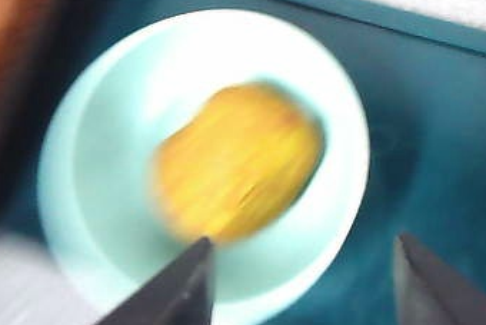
> is the golden oval fruit on the gripper's right side
(A) Yes
(B) No
B
> What advance is still needed to bring the fingertips level with the golden oval fruit?
(A) 12.1 centimeters
(B) 20.3 centimeters
(C) 34.2 centimeters
(D) 7.2 centimeters
A
